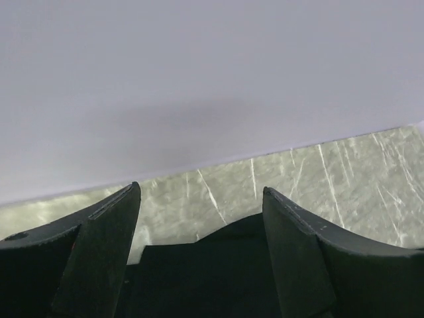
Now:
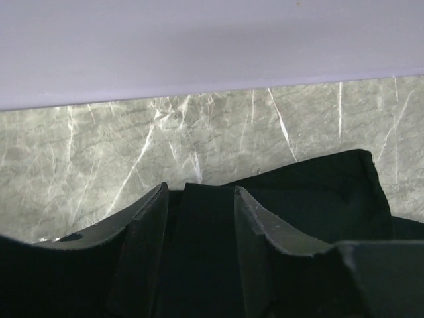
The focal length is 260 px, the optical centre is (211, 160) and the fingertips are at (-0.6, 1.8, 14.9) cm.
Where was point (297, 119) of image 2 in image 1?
[222, 190]
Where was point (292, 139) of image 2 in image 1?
[220, 206]
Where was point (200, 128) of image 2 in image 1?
[148, 207]
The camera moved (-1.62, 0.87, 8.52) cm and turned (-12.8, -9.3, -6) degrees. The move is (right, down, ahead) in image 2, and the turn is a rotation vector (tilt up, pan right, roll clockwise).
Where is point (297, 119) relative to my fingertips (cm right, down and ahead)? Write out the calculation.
Match in image 1: (222, 190)
Lens distortion: small
Corrected for the turn = (222, 190) rotated by (12.8, 9.3, 6) degrees = (265, 135)
Shift in x = 265 - 297 = -32 px
Pixels from centre = 265 - 211 = 54 px
Depth = (focal length * move right - pixels from centre * move ahead) / shift = (260 * (-1.62) - 54 * 8.52) / (-32) = (-421.2 - 460.08) / (-32) = -881.28 / (-32) = 27.5 cm
Right of the camera = (x - centre x) * depth / focal length = (297 - 211) * 27.5 / 260 = 9.1 cm
Down from the camera = (y - centre y) * depth / focal length = (119 - 160) * 27.5 / 260 = -4.3 cm
From the fingertips = (right, down, depth) - fingertips = (9.1, -4.3, 27.5) - (-0.6, 1.8, 14.9) = (9.7, -6.1, 12.6) cm
Would closing now pinch that exact spot? no
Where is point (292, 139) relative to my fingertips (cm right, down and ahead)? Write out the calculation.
Match in image 1: (220, 206)
Lens distortion: small
Corrected for the turn = (220, 206) rotated by (12.8, 9.3, 6) degrees = (261, 151)
Shift in x = 261 - 292 = -31 px
Pixels from centre = 261 - 211 = 50 px
Depth = (focal length * move right - pixels from centre * move ahead) / shift = (260 * (-1.62) - 50 * 8.52) / (-31) = (-421.2 - 426) / (-31) = -847.2 / (-31) = 27.3 cm
Right of the camera = (x - centre x) * depth / focal length = (292 - 211) * 27.3 / 260 = 8.5 cm
Down from the camera = (y - centre y) * depth / focal length = (139 - 160) * 27.3 / 260 = -2.2 cm
From the fingertips = (right, down, depth) - fingertips = (8.5, -2.2, 27.3) - (-0.6, 1.8, 14.9) = (9.1, -4.0, 12.4) cm
Would closing now pinch that exact spot? no
